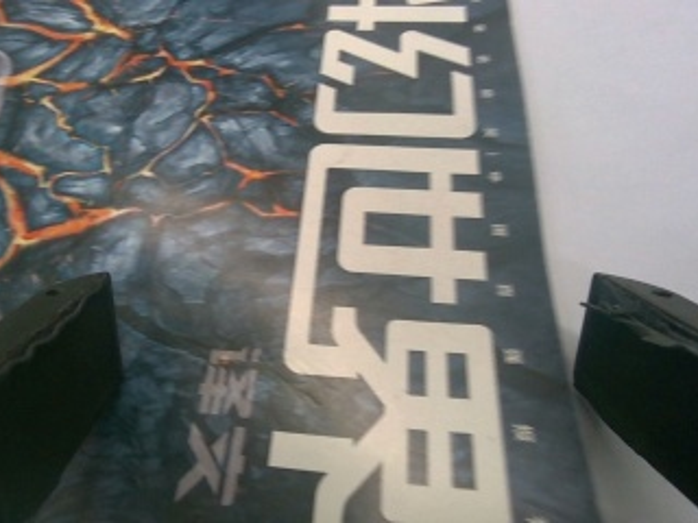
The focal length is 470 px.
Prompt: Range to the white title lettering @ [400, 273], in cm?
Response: around 10.0 centimeters

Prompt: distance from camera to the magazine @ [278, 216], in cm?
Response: around 10.8 centimeters

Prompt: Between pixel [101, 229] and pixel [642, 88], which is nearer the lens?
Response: pixel [101, 229]

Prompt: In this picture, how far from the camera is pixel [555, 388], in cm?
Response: around 8.1 centimeters

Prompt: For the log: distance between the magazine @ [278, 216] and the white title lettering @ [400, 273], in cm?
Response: around 3.1 centimeters

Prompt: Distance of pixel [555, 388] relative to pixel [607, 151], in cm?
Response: around 7.8 centimeters

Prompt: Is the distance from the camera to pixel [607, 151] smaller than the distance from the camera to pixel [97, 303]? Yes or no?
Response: no

